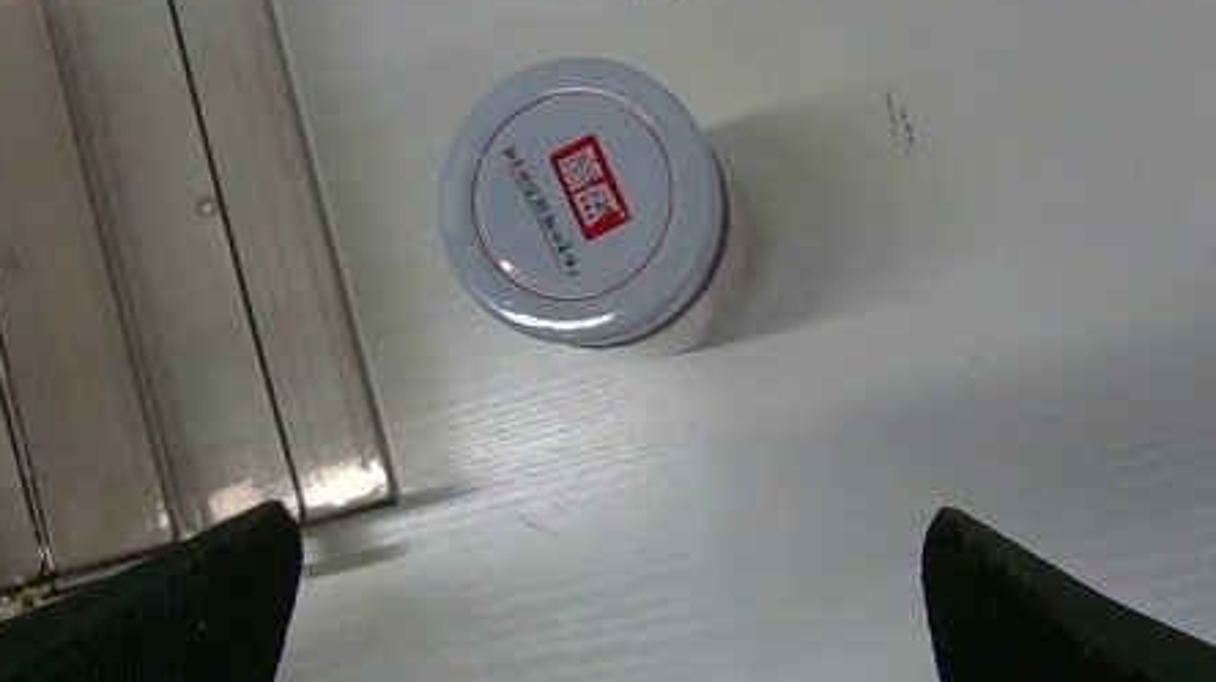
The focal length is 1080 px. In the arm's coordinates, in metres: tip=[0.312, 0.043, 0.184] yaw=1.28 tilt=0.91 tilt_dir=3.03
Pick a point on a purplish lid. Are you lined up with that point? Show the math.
Purplish lid: at (587, 201)
Where the gripper would land, going straight down: (757, 470)
Gap right in the image ≈ -0.025 m
Gap up in the image ≈ 0.062 m
Image right, in the arm's axes = (cos(yaw), sin(yaw)) = (cos(1.28), sin(1.28)) = (0.287, 0.958)
Image up, in the arm's axes = (-sin(yaw), cos(yaw)) = (-0.958, 0.287)
Move = gap right × image right + gap up × image up = -0.025 × (0.287, 0.958) + 0.062 × (-0.958, 0.287) = (-0.067, -0.006) m
New position = tip + move = (0.312, 0.043) + (-0.067, -0.006) = (0.245, 0.037) m
Length of the move = √((-0.067)² + (-0.006)²) = 0.067 m
Lined up (within 0.02 m)? 0.067 ≥ 0.02, so no
